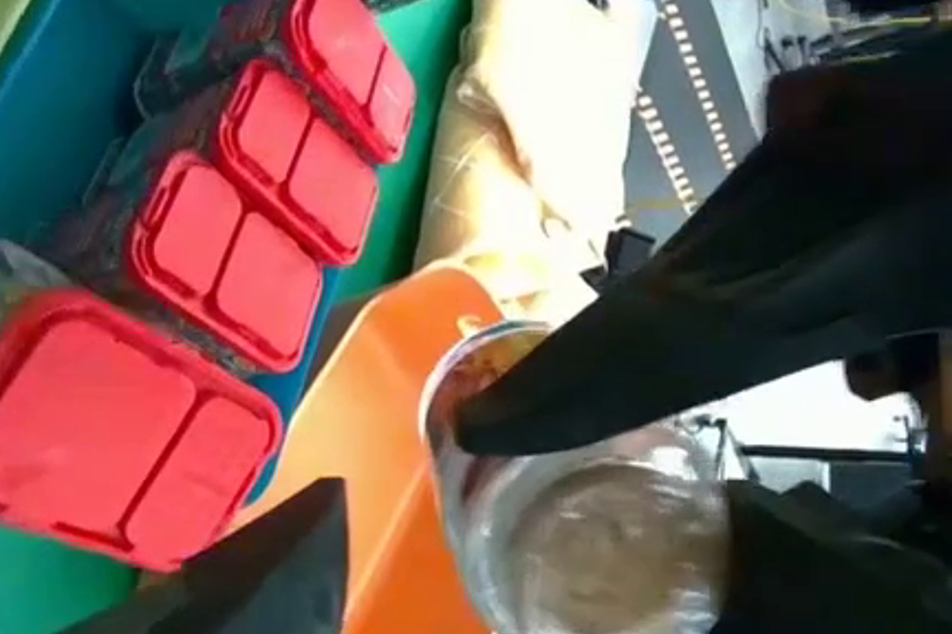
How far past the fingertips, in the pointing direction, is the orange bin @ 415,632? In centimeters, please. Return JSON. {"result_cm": 19.6}
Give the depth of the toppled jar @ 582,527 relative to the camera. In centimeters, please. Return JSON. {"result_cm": 9.5}
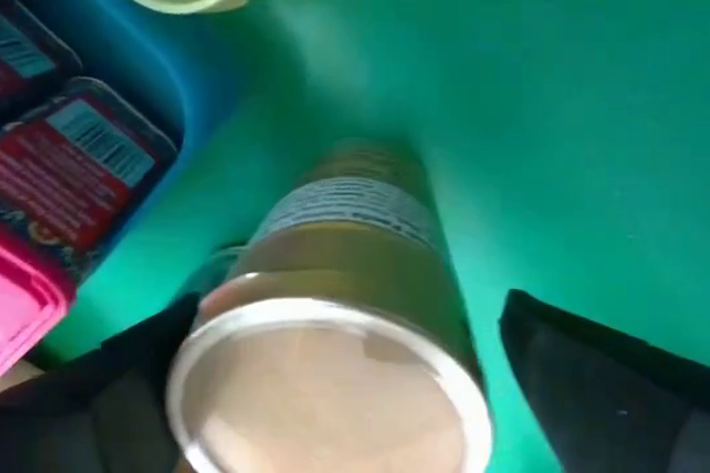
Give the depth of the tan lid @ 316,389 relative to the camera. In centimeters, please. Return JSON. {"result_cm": 7.3}
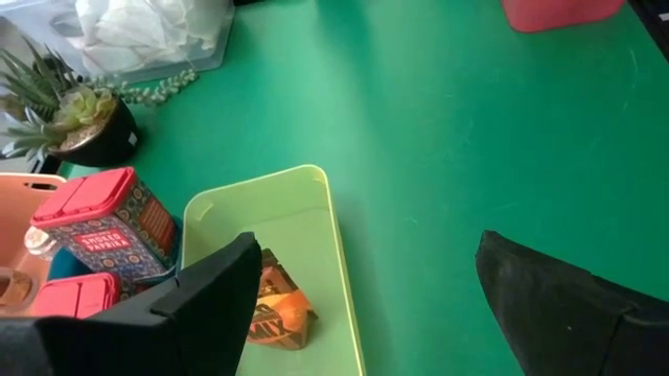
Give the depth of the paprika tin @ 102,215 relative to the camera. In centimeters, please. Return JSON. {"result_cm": 22.9}
